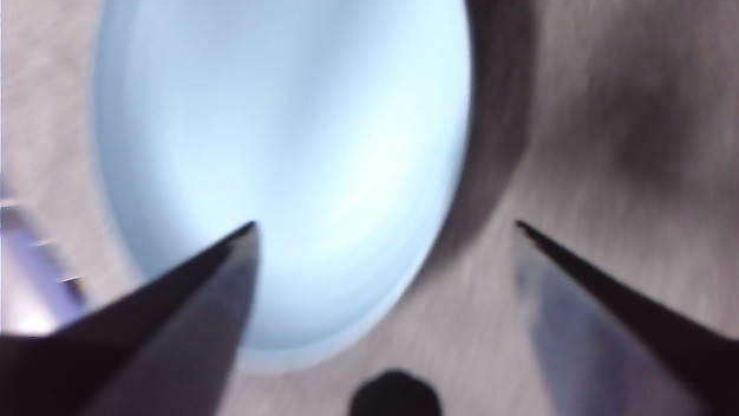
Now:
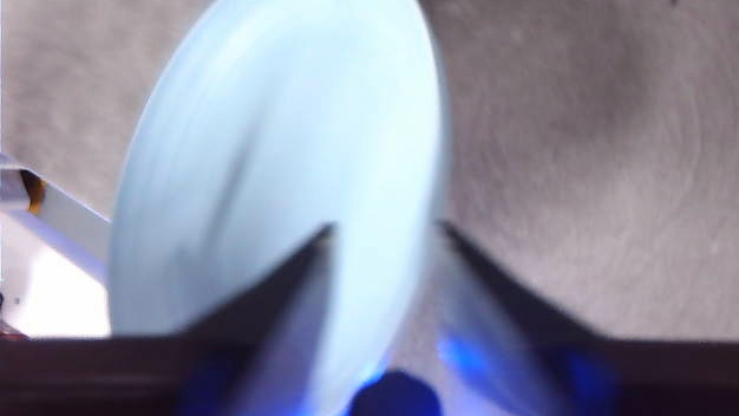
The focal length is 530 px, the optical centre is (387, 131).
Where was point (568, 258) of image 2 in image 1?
out of view
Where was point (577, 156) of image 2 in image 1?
out of view
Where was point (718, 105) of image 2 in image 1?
out of view
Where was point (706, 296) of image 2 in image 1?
out of view
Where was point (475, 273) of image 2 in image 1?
on the gripper
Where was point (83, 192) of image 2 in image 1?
[69, 238]
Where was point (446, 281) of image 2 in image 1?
on the gripper
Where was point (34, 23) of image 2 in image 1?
[25, 5]
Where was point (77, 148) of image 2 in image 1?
[63, 179]
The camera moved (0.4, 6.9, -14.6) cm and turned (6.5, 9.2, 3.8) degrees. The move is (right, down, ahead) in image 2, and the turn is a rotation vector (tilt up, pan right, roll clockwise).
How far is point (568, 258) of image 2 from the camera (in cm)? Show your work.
In image 1: out of view, so can't triangulate
Depth by eye ≈ 27.8 cm
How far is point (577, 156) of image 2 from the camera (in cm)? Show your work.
In image 1: out of view, so can't triangulate
Depth by eye ≈ 27.8 cm
